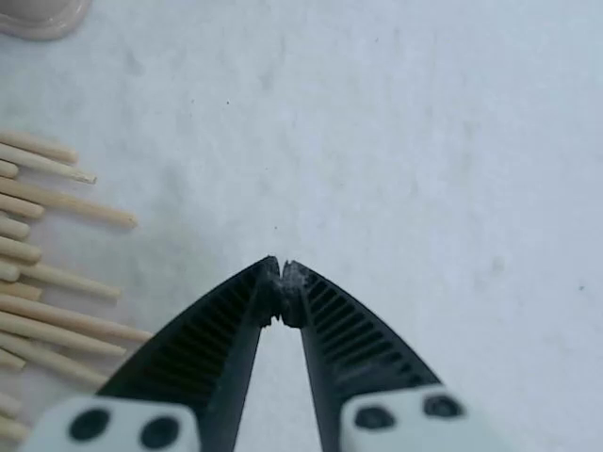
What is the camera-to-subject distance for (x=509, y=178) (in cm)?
20.6

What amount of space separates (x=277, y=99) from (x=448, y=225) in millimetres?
92

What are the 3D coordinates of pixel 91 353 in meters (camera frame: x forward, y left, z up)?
(0.141, 0.067, -0.044)

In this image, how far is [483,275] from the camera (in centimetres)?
18.7

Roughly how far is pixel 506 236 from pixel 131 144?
0.546 ft

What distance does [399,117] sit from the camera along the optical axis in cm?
19.7

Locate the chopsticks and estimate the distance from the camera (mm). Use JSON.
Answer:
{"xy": [57, 201], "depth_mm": 150}

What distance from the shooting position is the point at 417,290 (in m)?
0.17

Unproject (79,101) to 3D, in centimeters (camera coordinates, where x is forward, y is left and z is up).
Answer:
(16.5, 8.3, 4.5)

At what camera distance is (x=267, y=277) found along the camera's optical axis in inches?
4.93

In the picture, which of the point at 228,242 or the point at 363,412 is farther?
the point at 228,242

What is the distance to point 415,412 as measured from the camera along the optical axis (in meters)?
0.08

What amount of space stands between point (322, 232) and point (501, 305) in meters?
0.09

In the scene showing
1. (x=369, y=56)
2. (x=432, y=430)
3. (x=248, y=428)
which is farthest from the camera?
(x=369, y=56)

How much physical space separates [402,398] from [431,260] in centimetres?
10.9

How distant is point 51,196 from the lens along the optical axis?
15.0 centimetres

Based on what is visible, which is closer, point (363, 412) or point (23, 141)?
point (363, 412)

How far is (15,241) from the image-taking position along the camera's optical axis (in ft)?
0.47
